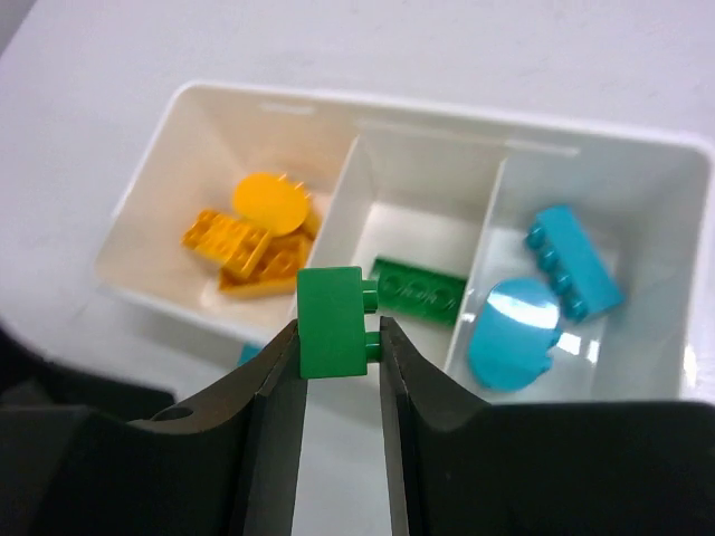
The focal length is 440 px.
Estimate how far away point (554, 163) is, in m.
0.227
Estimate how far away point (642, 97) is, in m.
0.299
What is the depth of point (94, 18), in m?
0.482
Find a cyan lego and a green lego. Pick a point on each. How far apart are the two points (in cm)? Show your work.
Cyan lego: at (566, 257), depth: about 24.1 cm
Green lego: at (336, 300), depth: about 13.0 cm
Gap across the image: about 12.1 cm
Depth gap = 24.1 - 13.0 = 11.1 cm
Distance = sqrt(gap across the image^2 + depth gap^2) = sqrt(12.1^2 + 11.1^2) = 16.4 cm
